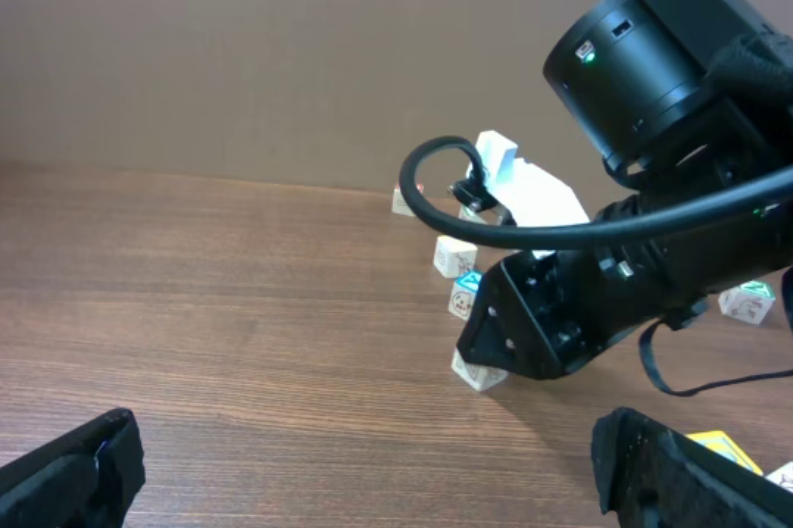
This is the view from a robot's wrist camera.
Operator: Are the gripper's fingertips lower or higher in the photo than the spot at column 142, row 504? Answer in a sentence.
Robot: In the photo, the gripper's fingertips appear higher than the spot at column 142, row 504.
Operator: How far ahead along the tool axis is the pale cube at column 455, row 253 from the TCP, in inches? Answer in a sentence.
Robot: The pale cube at column 455, row 253 lies ahead of the gripper tips, along the gripper axis, by 13.2 in.
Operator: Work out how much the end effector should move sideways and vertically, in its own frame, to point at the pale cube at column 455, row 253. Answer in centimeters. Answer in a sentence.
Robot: To line the gripper up with the pale cube at column 455, row 253 in its own frame, it should move 7.4 cm to the right and 11.4 cm down.
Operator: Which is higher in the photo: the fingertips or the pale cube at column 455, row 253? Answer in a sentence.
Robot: The pale cube at column 455, row 253 is higher in the photo.
